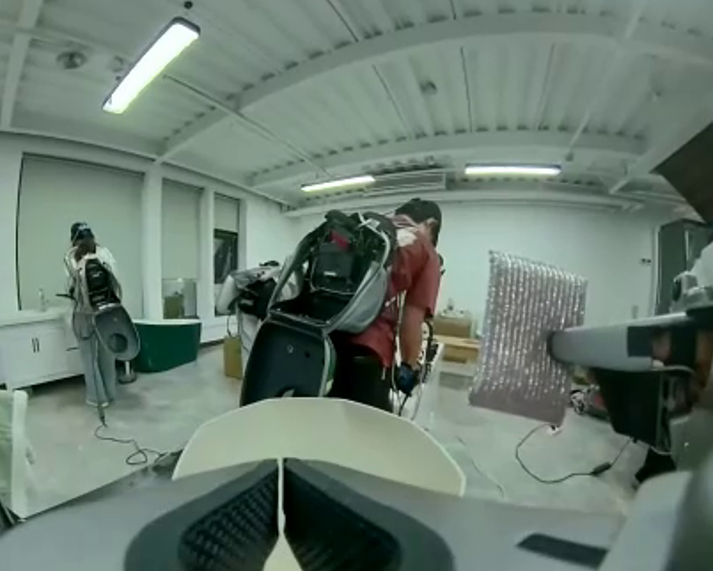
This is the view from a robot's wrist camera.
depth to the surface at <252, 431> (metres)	0.34
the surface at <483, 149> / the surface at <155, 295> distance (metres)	4.38
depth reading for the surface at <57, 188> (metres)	1.68
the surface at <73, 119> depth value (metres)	1.60
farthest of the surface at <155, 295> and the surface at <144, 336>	surface at <155, 295>
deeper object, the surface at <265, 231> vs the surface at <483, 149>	surface at <265, 231>
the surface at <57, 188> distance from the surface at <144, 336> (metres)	1.96
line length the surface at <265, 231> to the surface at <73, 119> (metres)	3.44
